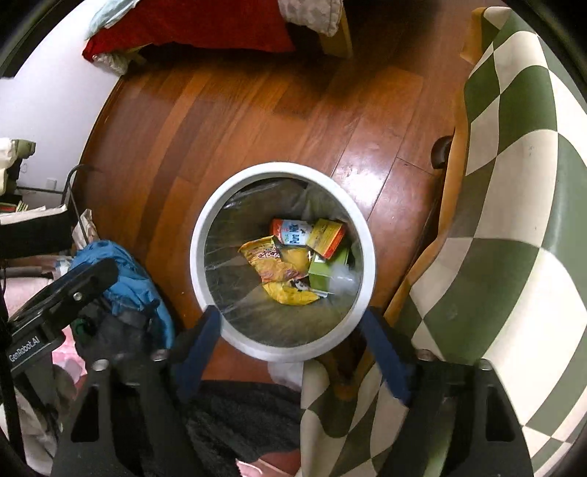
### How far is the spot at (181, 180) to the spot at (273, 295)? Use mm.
505 mm

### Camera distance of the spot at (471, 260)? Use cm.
11.8 cm

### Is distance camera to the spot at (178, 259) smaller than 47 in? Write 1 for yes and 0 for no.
1

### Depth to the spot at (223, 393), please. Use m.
0.296 m

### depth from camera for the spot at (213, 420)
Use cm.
22.4 cm

